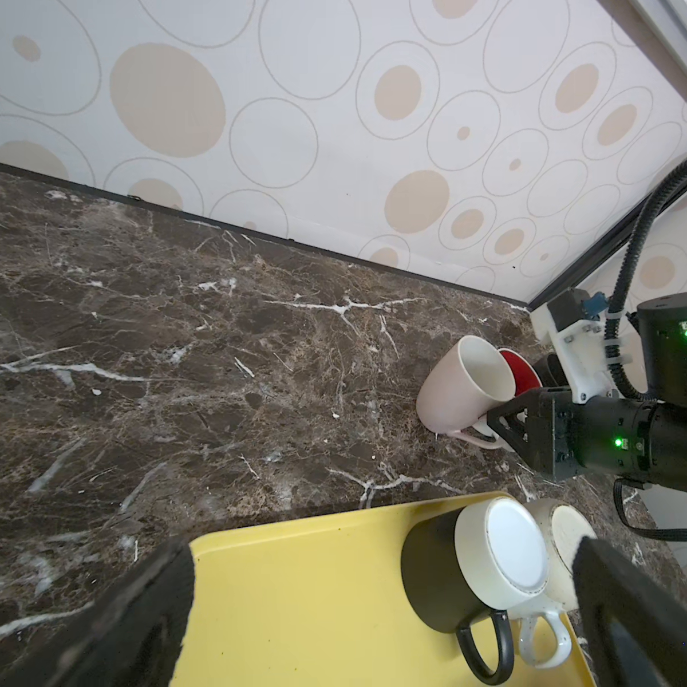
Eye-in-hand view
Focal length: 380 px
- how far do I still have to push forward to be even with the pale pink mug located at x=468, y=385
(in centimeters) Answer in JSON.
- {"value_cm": 27.6}
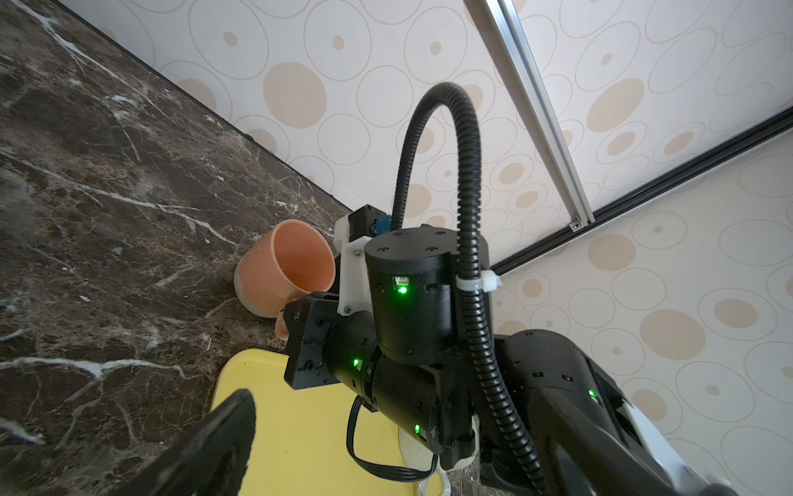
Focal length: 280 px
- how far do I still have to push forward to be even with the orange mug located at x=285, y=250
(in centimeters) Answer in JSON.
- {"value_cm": 26.9}
